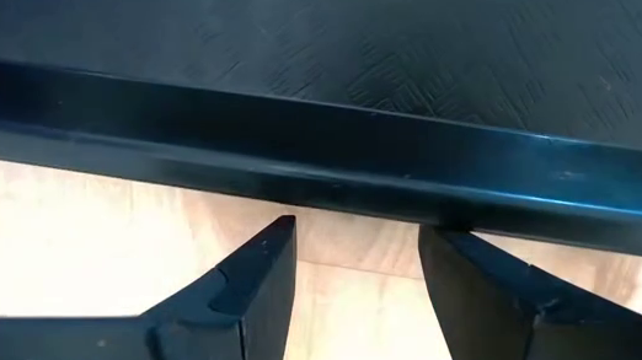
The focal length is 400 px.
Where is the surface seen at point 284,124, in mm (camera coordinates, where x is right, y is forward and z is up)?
(-10, 109, 15)

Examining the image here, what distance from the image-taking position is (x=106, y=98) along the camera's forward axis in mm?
112

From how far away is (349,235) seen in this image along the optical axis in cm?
12.4

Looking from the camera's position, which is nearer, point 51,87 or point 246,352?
point 246,352

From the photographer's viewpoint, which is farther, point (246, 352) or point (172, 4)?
point (172, 4)

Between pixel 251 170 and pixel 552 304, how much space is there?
0.223 feet

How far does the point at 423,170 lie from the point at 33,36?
0.396ft

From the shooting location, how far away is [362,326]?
0.132m

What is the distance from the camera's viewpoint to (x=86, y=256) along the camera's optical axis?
13.3cm

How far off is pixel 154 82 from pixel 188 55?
13 mm

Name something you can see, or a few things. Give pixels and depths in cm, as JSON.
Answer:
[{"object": "tray", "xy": [331, 30], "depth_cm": 11.4}]

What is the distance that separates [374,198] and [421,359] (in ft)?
0.228

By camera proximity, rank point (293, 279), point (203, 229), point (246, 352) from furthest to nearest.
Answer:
point (203, 229), point (293, 279), point (246, 352)

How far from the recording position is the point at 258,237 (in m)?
0.090

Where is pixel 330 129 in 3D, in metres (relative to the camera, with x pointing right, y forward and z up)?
(0.002, 0.108, 0.014)

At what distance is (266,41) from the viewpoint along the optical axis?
11.6 centimetres

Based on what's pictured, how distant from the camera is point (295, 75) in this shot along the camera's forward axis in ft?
0.384

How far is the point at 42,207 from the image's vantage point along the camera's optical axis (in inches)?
5.07
